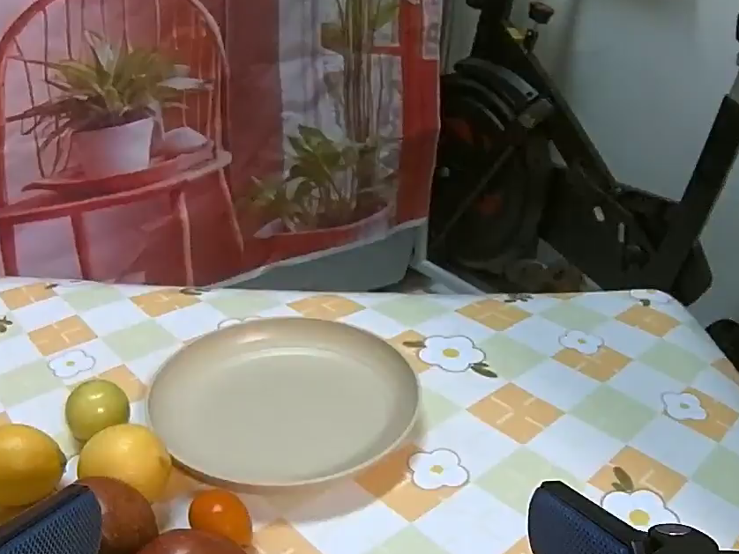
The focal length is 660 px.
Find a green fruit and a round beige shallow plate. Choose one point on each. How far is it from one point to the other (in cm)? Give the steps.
Green fruit: at (97, 403), depth ≈ 44.9 cm
Round beige shallow plate: at (264, 400), depth ≈ 50.0 cm
Gap in the image plane ≈ 11.5 cm
Depth gap = 50.0 - 44.9 = 5.1 cm
Distance = √(gap in the image plane² + depth gap²) = √(11.5² + 5.1²) = 12.6 cm
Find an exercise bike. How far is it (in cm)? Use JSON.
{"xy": [503, 196], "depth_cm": 143.3}
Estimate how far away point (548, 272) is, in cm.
156.9
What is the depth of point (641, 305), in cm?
62.1
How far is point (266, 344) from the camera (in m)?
0.547
